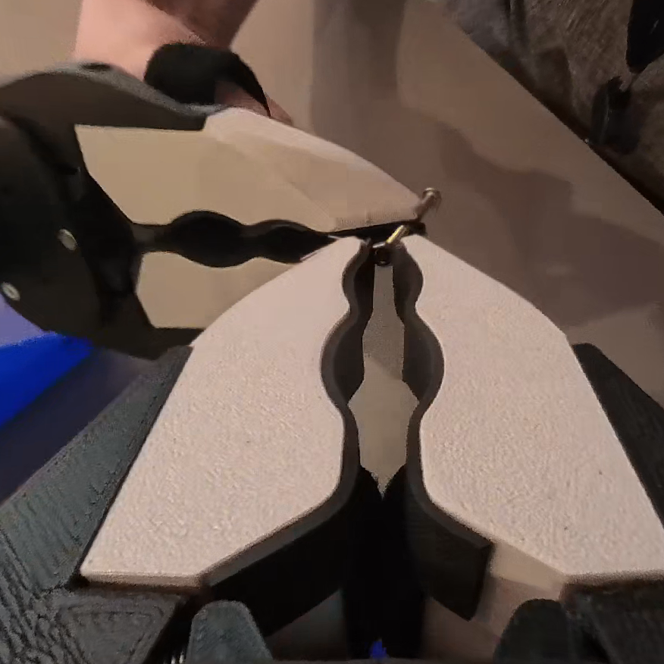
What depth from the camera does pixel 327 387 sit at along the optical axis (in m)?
0.088

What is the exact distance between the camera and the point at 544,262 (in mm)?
321

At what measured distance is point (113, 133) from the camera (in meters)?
0.159

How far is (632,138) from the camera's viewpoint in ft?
1.035

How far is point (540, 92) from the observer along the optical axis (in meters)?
0.381

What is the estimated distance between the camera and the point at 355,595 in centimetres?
33.5

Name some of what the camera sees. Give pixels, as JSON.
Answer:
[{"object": "thin metal hook", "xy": [399, 234]}]

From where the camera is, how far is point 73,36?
414 mm

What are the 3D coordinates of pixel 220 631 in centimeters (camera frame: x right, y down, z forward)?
(-1.0, 2.8, 6.1)

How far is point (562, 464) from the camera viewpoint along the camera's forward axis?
2.92 inches

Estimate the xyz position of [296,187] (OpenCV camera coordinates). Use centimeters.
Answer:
(-0.8, -3.5, 14.4)
